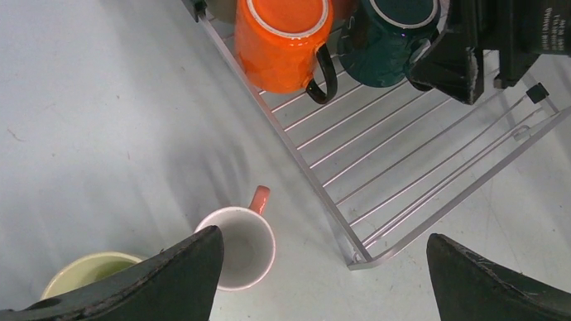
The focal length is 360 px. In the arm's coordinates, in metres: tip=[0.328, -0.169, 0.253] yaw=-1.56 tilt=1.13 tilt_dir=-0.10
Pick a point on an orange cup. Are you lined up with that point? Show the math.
Orange cup: pixel (282, 26)
Spot straight below the gripper: (277, 268)
Offset right in the picture ≈ -0.012 m
Offset up in the picture ≈ 0.191 m
Picture right, in the arm's axes = (cos(yaw), sin(yaw)) = (cos(-1.56), sin(-1.56)) = (0.011, -1.000)
Picture up, in the arm's axes = (-sin(yaw), cos(yaw)) = (1.000, 0.011)
Move = offset right × picture right + offset up × picture up = -0.012 × (0.011, -1.000) + 0.191 × (1.000, 0.011) = (0.191, 0.014) m
Target = tip + move = (0.328, -0.169) + (0.191, 0.014) = (0.519, -0.155) m
Length of the move = √(0.191² + 0.014²) = 0.192 m
Lined up (within 0.02 m)? 0.192 ≥ 0.02, so no
